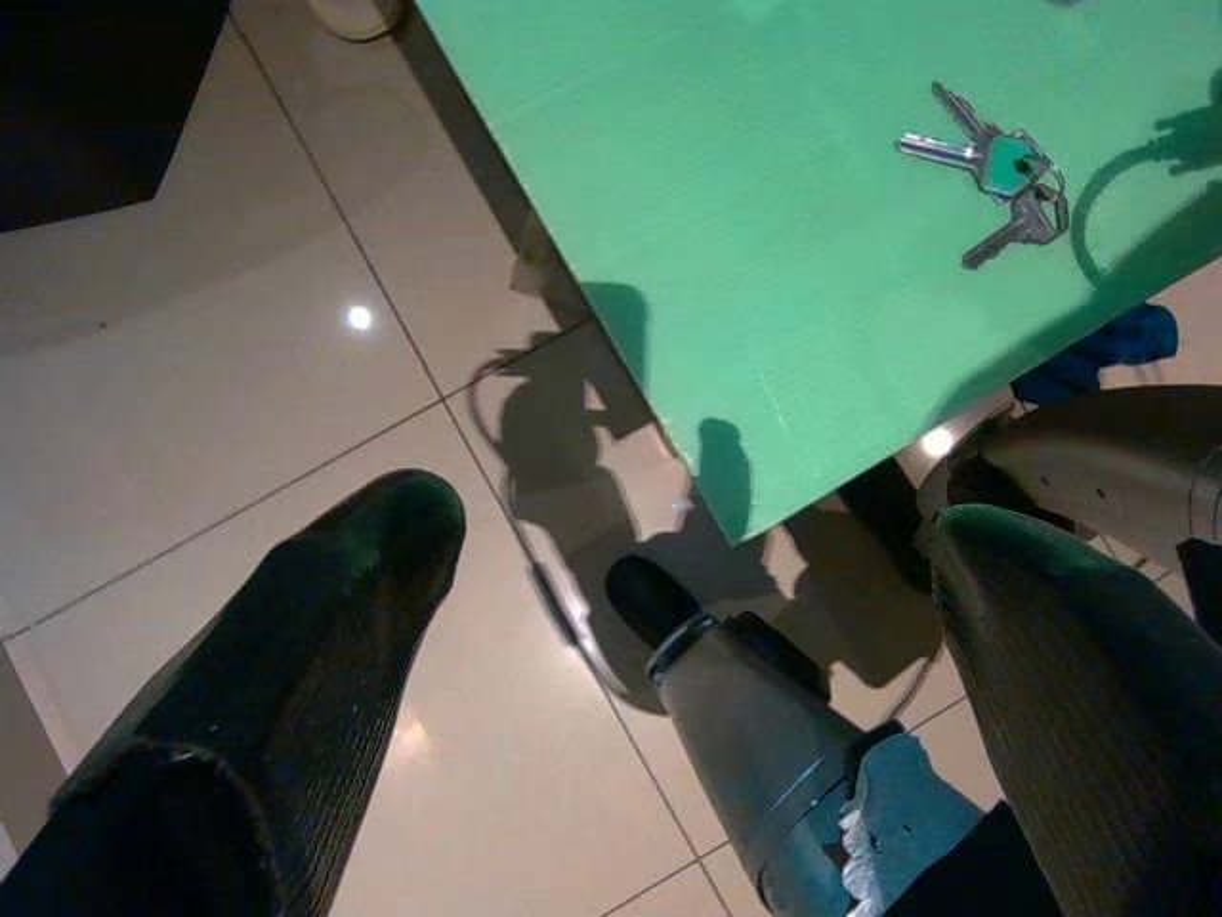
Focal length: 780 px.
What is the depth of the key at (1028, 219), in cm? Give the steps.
Actual size: about 3.8 cm
Edges: (972, 248), (1066, 201)
Apparent size = sqrt((1066 - 972)^2 + (248 - 201)^2) = 105 px
Depth = focal length * actual size / apparent size = 780 * 3.8 / 105 = 28.2 cm
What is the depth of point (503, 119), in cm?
28.2
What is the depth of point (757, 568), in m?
0.761
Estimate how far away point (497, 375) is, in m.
0.764
